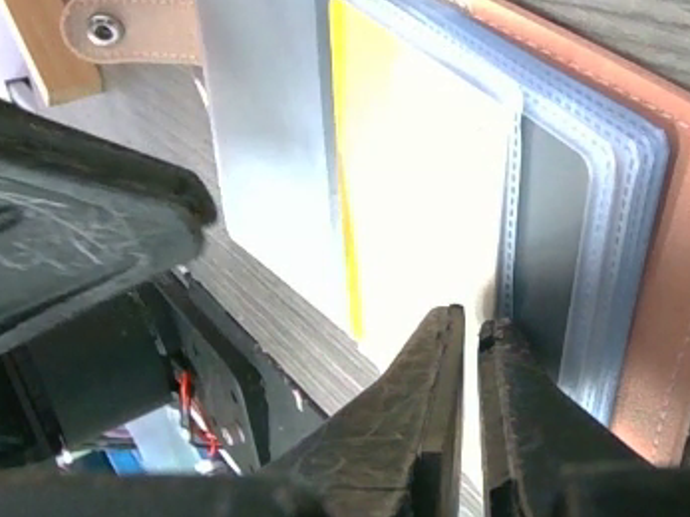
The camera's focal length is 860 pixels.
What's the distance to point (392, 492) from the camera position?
74 mm
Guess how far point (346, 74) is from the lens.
166 mm
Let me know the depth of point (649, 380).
131 mm
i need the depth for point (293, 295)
280 mm
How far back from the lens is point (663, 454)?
134 mm
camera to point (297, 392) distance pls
313 mm
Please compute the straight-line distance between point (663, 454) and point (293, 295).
162 mm
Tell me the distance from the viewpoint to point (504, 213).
138 mm
